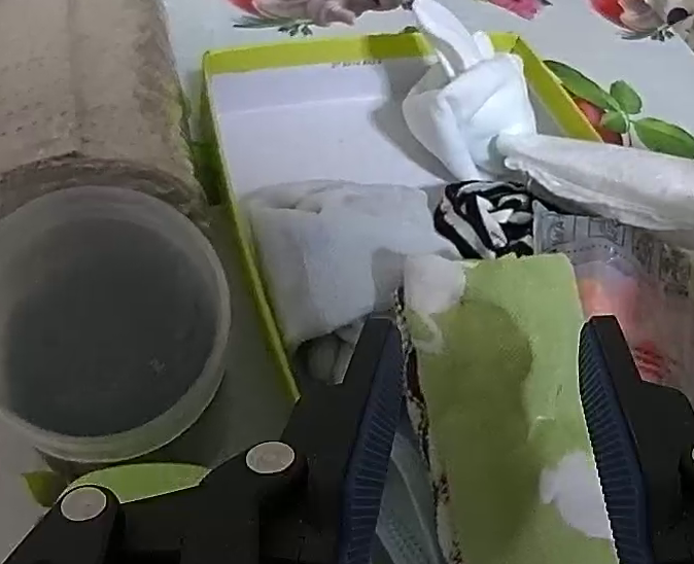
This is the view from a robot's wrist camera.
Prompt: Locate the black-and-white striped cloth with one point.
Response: (x=493, y=215)

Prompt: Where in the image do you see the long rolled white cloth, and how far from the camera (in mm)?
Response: (x=622, y=179), 186 mm

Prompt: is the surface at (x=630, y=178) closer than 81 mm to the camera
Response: no

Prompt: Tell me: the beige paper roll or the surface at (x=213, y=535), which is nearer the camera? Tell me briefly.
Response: The surface at (x=213, y=535) is nearer.

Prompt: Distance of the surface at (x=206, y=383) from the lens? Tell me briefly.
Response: The camera is 142 mm from the surface at (x=206, y=383).

